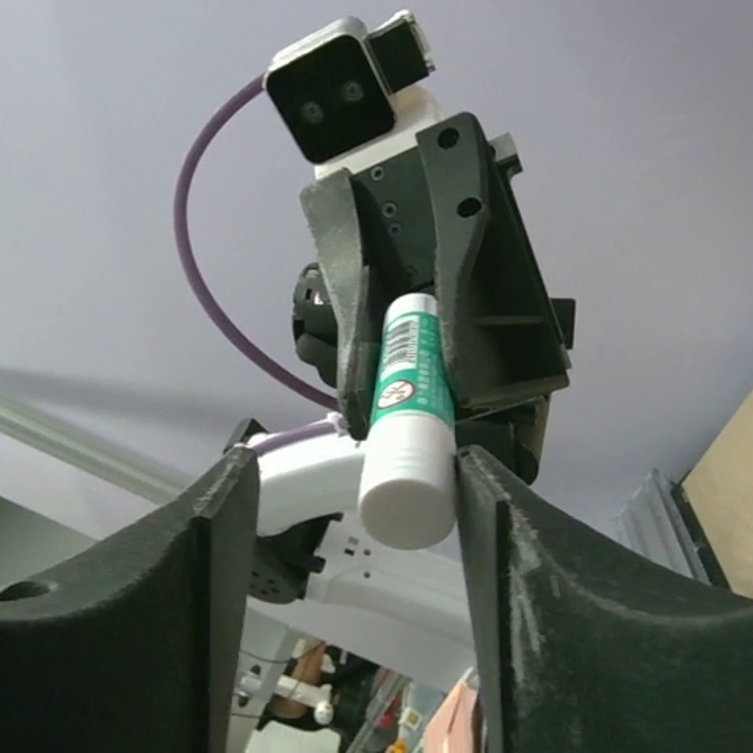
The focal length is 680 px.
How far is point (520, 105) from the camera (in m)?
0.66
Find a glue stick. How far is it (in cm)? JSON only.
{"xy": [408, 485], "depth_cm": 13.0}
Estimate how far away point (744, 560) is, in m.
0.59
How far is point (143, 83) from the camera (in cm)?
70.6
